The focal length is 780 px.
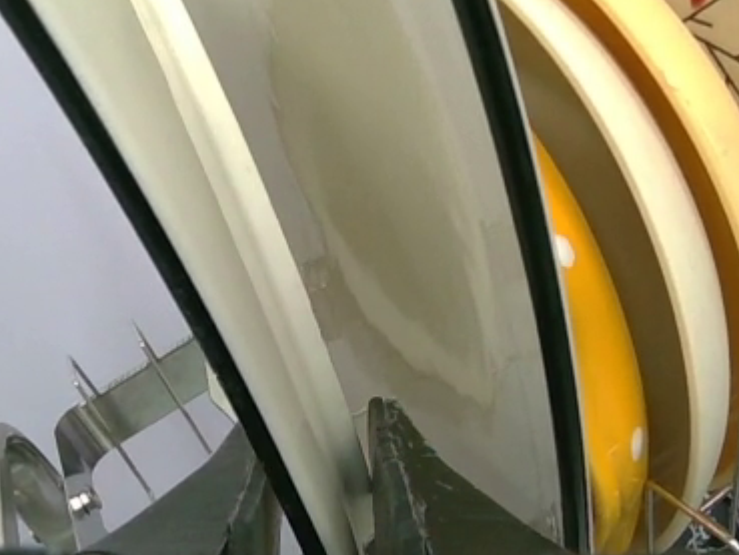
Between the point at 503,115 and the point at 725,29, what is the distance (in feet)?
0.462

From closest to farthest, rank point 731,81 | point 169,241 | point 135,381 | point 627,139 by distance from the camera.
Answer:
point 169,241
point 627,139
point 731,81
point 135,381

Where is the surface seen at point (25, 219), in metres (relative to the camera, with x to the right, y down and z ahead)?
(-0.224, -0.038, 0.502)

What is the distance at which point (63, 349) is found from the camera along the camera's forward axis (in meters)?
0.540

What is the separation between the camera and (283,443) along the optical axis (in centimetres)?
9.8

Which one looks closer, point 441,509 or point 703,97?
point 441,509

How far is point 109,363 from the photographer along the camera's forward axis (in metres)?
0.560

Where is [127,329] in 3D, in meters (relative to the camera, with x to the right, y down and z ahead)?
(-0.176, 0.038, 0.559)

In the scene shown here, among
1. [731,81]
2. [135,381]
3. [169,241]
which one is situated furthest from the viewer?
[135,381]

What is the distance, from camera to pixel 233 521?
8.5 cm

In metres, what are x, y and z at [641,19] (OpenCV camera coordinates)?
(0.054, -0.052, 0.160)

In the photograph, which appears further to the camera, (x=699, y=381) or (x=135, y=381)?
(x=135, y=381)

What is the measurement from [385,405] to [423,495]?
46 millimetres

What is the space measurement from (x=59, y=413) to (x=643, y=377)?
1.583 feet

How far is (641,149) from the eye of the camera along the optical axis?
0.153 m

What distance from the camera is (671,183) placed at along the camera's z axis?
15.5cm

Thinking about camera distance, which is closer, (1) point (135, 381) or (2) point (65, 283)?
(1) point (135, 381)

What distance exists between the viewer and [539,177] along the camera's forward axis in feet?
0.334

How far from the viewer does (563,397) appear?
4.66 inches

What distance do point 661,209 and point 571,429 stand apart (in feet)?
0.175

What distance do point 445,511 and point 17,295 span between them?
48.8 cm

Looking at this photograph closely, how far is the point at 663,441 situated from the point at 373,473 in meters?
0.079

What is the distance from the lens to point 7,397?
0.530 metres
